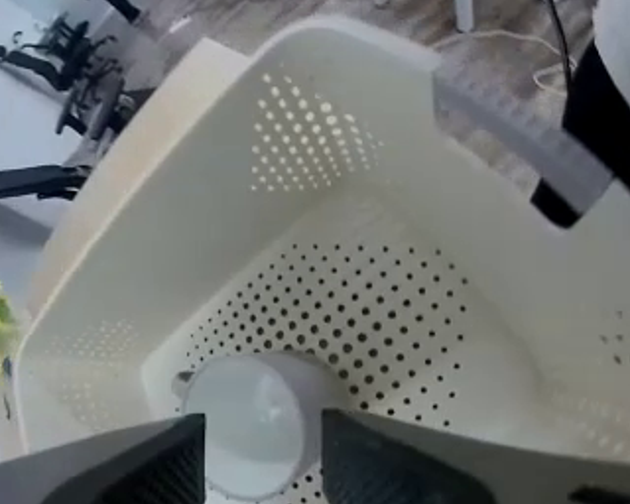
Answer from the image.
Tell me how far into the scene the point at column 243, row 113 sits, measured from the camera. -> 20.2 centimeters
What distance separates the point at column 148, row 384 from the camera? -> 31.2 centimeters
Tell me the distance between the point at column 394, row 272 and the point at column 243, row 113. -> 18.1 centimeters
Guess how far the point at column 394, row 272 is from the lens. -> 26.5 centimeters
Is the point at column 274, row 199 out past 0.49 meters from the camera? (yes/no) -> No
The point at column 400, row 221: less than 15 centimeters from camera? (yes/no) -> No
